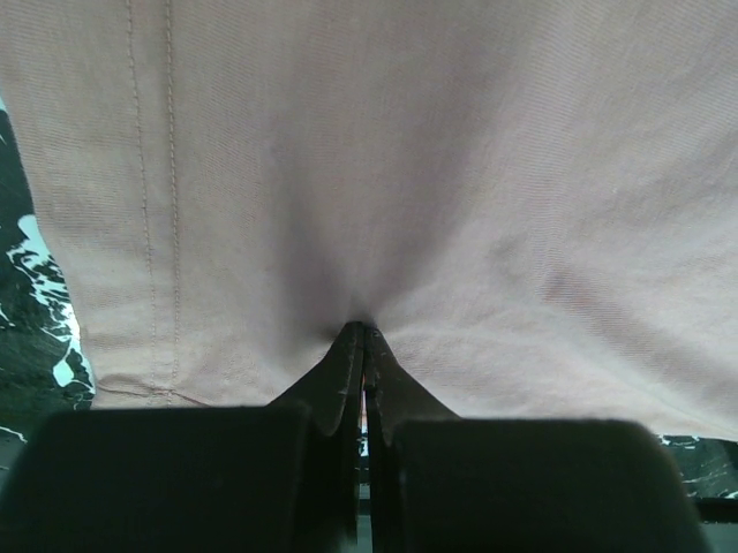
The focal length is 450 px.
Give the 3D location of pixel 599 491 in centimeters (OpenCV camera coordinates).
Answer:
(1.6, 1.5, 3.1)

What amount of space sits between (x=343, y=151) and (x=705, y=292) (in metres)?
0.120

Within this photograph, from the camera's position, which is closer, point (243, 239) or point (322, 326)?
point (243, 239)

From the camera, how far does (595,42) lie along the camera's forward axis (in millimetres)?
90

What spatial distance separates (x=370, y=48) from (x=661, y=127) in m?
0.070

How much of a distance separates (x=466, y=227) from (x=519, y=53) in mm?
43

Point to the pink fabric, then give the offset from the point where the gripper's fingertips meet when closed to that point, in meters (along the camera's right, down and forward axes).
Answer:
(404,173), offset (0.010, -0.045, -0.042)

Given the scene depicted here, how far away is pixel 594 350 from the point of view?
15.6cm

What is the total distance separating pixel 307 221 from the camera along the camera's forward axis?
0.115 meters

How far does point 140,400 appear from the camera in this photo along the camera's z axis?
165 millimetres

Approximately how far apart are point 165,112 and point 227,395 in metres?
0.105

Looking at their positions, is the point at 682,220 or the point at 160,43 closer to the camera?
the point at 160,43

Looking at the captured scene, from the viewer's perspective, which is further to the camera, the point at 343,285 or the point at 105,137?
the point at 343,285

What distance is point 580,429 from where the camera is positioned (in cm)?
3.4

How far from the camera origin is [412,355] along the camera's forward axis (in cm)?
15.3

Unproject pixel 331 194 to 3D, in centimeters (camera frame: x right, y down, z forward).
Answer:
(-1.0, -2.1, 11.0)

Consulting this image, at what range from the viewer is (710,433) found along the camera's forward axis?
0.200 metres

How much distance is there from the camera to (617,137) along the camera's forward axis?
0.105m
